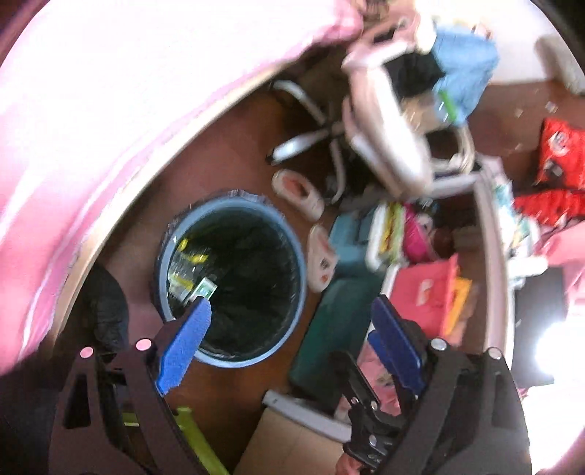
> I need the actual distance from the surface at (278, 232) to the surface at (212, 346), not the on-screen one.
Roughly 0.23m.
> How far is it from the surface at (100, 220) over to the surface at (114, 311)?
Just about 0.28m.
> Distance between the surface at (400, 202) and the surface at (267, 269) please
Looks like 0.66m.
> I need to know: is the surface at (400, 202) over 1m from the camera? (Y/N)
N
